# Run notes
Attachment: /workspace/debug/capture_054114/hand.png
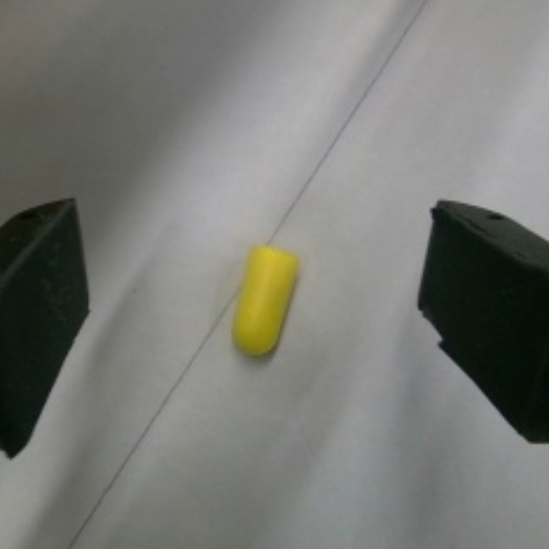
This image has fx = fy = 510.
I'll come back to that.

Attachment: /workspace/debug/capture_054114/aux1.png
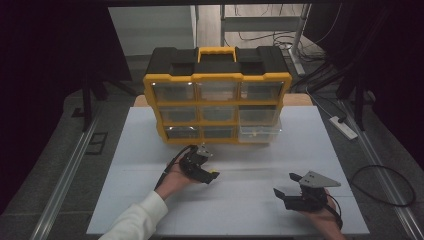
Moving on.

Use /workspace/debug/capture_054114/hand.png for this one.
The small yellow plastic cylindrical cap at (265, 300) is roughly 1.2 cm across.
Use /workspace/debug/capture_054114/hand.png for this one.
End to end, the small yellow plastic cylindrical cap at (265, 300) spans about 2.6 cm.
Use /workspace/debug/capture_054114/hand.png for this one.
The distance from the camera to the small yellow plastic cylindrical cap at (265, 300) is 11.6 cm.
